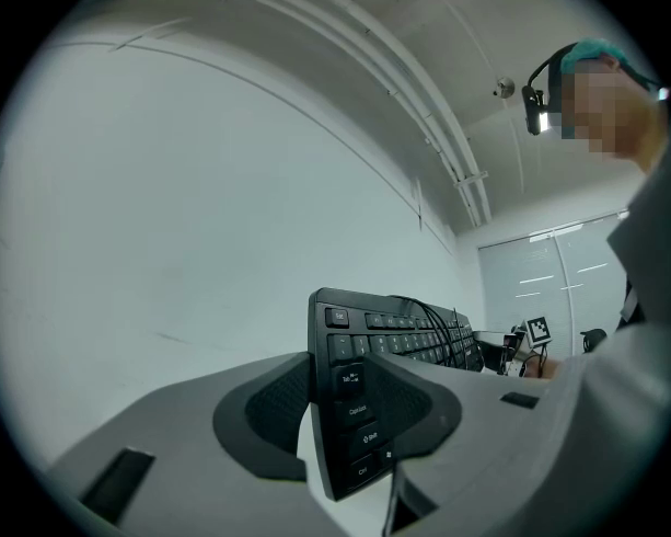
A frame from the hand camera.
Q1. I'd like the distance from the camera to point (481,196). (in inches) Answer in a sentence.
A1. Along the camera's viewing axis, point (481,196) is 59.8 in out.

Q2. I'd like the distance from the camera to point (474,285). (in inches) Answer in a sentence.
A2. Along the camera's viewing axis, point (474,285) is 72.0 in out.

Q3. I'd like the distance from the camera to the plain white wall seen at (208,205). (in inches) Answer in a sentence.
A3. Along the camera's viewing axis, the plain white wall seen at (208,205) is 16.0 in out.

